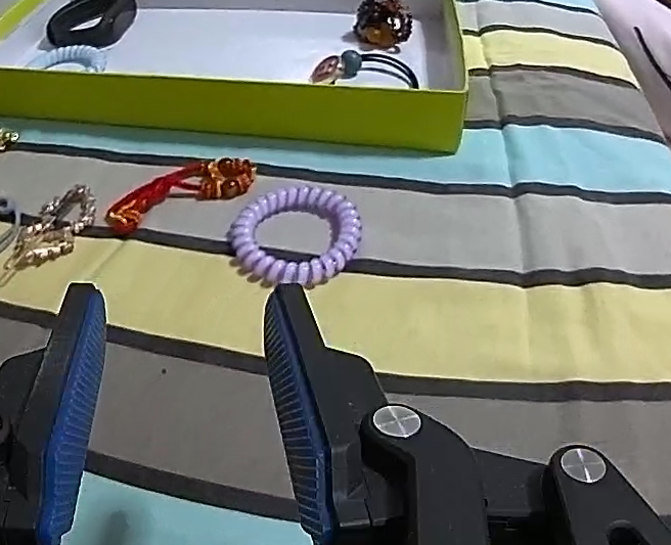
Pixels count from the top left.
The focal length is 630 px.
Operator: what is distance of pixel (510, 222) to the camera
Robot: around 268 millimetres
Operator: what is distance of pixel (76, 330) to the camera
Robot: around 101 millimetres
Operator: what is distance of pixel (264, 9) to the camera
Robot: around 399 millimetres
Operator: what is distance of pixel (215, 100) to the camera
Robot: around 288 millimetres
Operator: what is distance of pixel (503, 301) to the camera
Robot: around 239 millimetres
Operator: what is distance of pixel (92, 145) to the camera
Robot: around 298 millimetres
